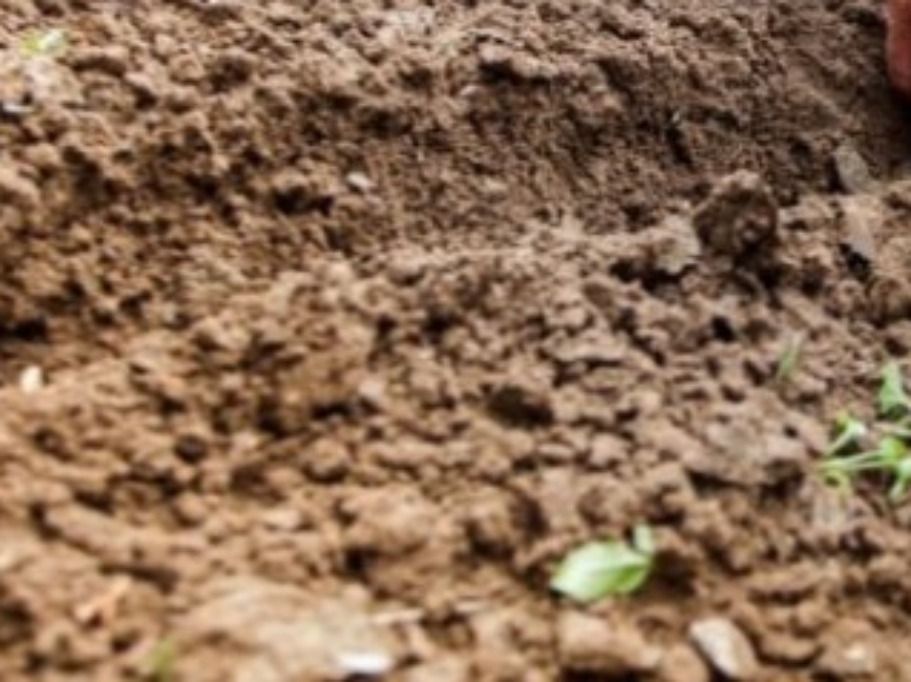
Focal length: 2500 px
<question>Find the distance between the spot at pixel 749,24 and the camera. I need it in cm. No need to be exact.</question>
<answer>about 119 cm</answer>
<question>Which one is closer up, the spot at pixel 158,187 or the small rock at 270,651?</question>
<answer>the small rock at 270,651</answer>
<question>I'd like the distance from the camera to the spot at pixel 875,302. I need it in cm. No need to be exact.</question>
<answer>about 105 cm</answer>
